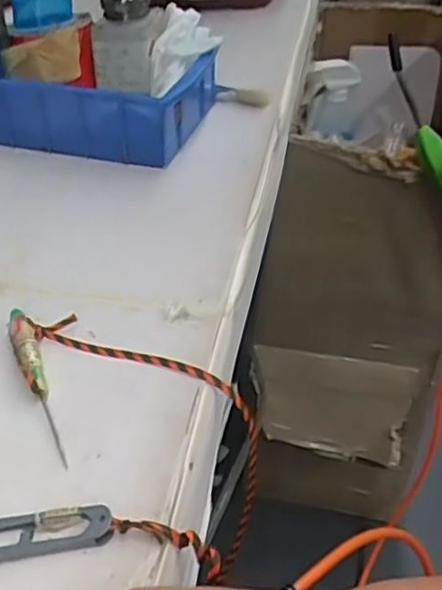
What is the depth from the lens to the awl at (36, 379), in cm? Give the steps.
Edges: (31, 318), (62, 464)
Physical size across the line of sight ≈ 8.3 cm
Size in pixels = √((62 - 31)² + (464 - 318)²) = 149 px
Focal length ≈ 690 px
Distance from the camera = focal length · physical size / size in pixels = 690 · 8.3 / 149 = 38.4 cm
